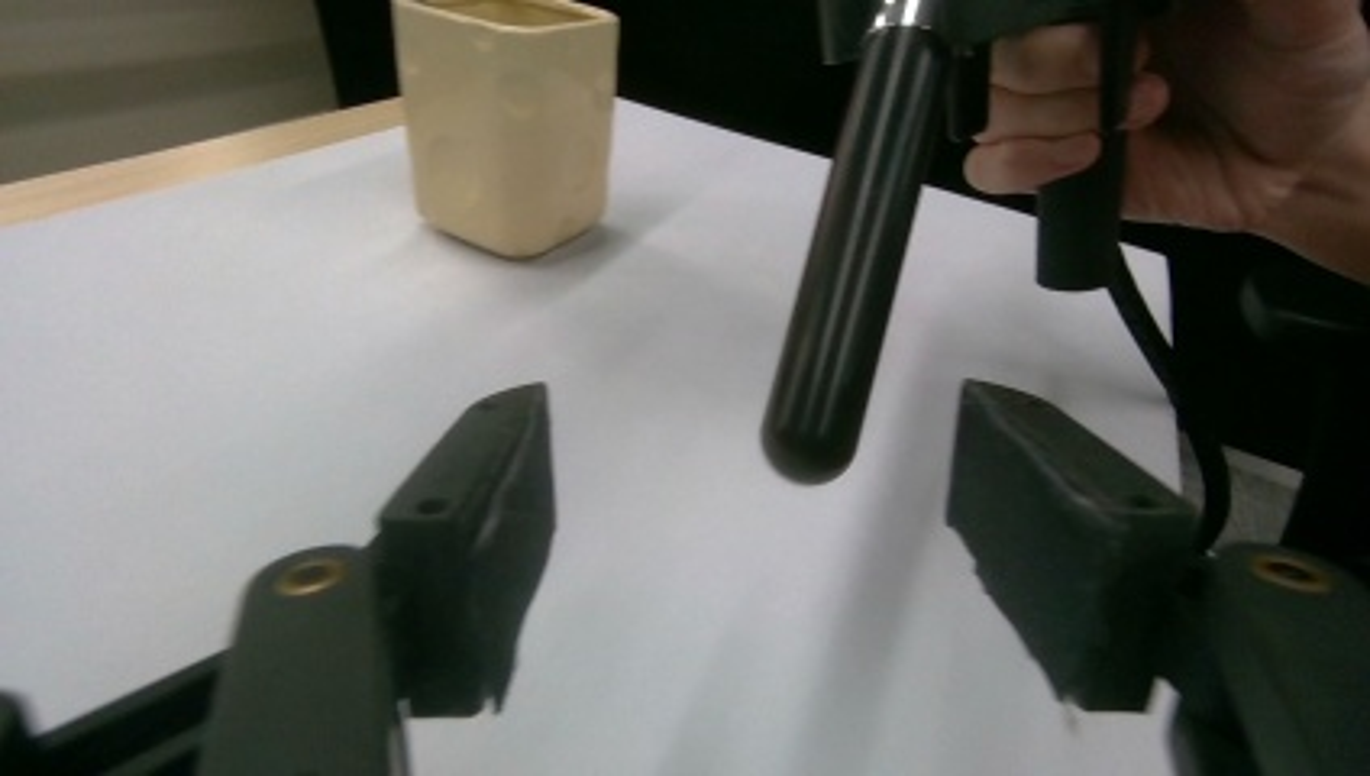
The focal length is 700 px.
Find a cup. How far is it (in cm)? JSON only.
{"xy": [505, 59], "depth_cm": 29.0}
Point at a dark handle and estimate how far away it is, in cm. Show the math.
Pixel: (893, 127)
Edge pixels: (811, 241), (899, 265)
Apparent size = √((899 − 811)² + (265 − 241)²) = 91 px
Real size ≈ 1.5 cm
Depth = focal length × real size / apparent size = 700 × 1.5 / 91 = 11.5 cm
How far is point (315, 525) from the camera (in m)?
0.210
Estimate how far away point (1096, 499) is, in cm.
7.1
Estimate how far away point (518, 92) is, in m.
0.298
